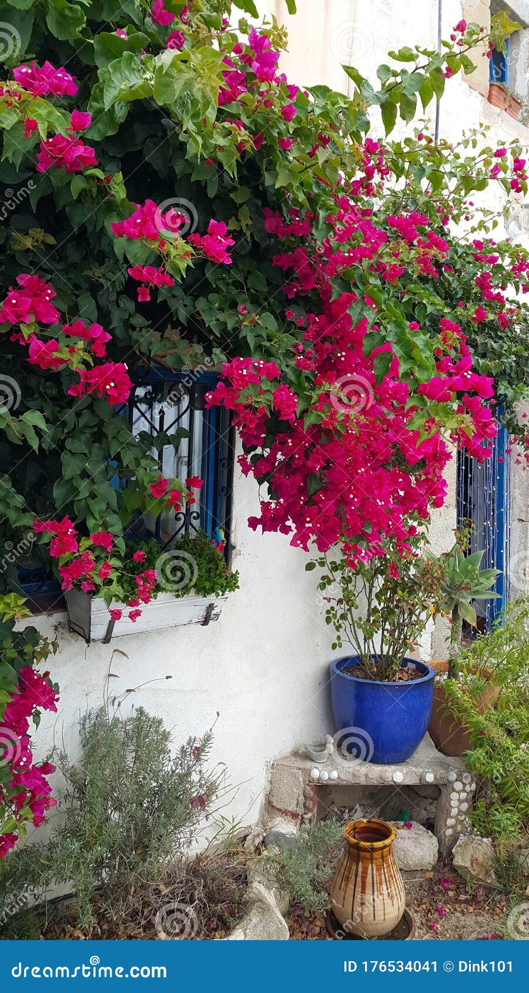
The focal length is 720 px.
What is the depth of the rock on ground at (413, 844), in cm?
314.6
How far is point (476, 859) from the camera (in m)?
3.14
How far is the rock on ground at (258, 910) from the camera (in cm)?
225.6
